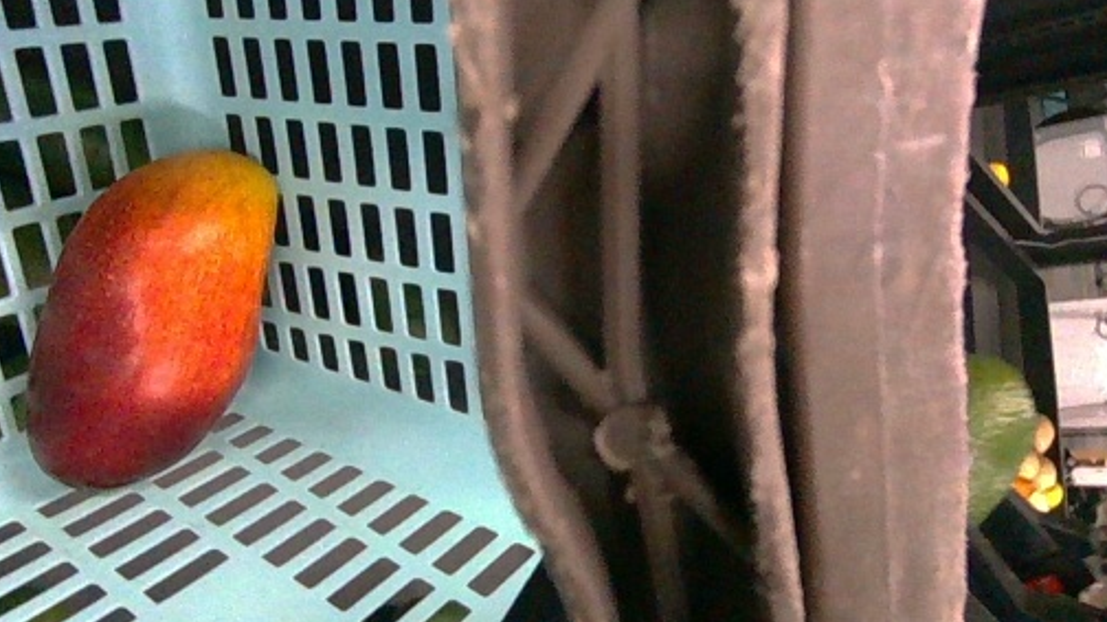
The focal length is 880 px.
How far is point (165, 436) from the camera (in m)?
0.290
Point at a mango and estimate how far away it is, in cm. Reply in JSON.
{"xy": [150, 315], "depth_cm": 27.8}
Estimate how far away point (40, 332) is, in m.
0.277
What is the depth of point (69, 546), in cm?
27.4
